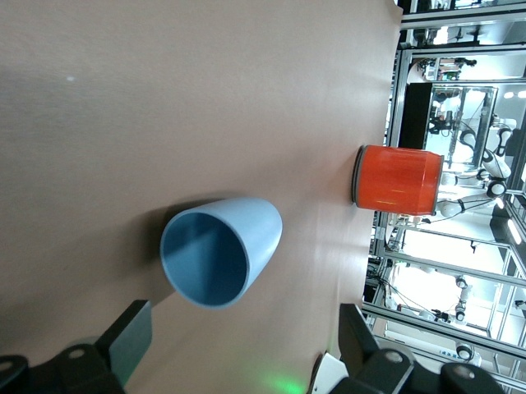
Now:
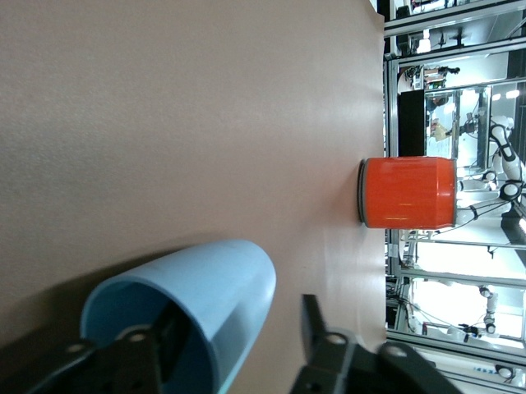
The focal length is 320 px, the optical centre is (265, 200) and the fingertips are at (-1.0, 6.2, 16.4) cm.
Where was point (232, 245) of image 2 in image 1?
[257, 200]
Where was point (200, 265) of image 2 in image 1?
[240, 210]
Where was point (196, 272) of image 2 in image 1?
[238, 214]
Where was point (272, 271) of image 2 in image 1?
[280, 224]
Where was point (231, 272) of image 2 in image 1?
[258, 216]
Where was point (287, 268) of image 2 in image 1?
[286, 229]
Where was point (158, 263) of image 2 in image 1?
[215, 205]
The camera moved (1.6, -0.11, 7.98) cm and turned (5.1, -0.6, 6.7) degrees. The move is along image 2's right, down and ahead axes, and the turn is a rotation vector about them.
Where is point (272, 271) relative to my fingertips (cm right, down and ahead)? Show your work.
Match in image 1: (280, 224)
Lens distortion: small
Corrected for the turn = (280, 224) rotated by (-5.1, 0.6, -6.7) degrees = (288, 251)
Parallax in y = 251 - 271 = -20 px
Pixels from centre = 251 - 200 = 51 px
Depth = (focal length * move down - pixels from centre * move ahead) / parallax = (320 * (-0.11) - 51 * 7.98) / (-20) = (-35.2 - 406.98) / (-20) = -442.18 / (-20) = 22.1 cm
Right of the camera = (x - centre x) * depth / focal length = (272 - 265) * 22.1 / 320 = 0.5 cm
Down from the camera = (y - centre y) * depth / focal length = (271 - 200) * 22.1 / 320 = 4.9 cm
From the fingertips = (right, down, depth) - fingertips = (0.5, 4.9, 22.1) - (-1.0, 6.2, 16.4) = (1.5, -1.3, 5.7) cm
Is that point where the fingertips would close? no
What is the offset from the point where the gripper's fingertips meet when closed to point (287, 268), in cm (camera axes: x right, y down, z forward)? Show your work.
Match in image 1: (286, 229)
Lens distortion: small
Corrected for the turn = (286, 229) rotated by (-5.1, 0.6, -6.7) degrees = (295, 255)
Parallax in y = 255 - 268 = -13 px
Pixels from centre = 255 - 200 = 55 px
Depth = (focal length * move down - pixels from centre * move ahead) / parallax = (320 * (-0.11) - 55 * 7.98) / (-13) = (-35.2 - 438.9) / (-13) = -474.1 / (-13) = 36.5 cm
Right of the camera = (x - centre x) * depth / focal length = (287 - 265) * 36.5 / 320 = 2.5 cm
Down from the camera = (y - centre y) * depth / focal length = (268 - 200) * 36.5 / 320 = 7.8 cm
From the fingertips = (right, down, depth) - fingertips = (2.5, 7.8, 36.5) - (-1.0, 6.2, 16.4) = (3.5, 1.6, 20.1) cm
Is that point where the fingertips would close? no
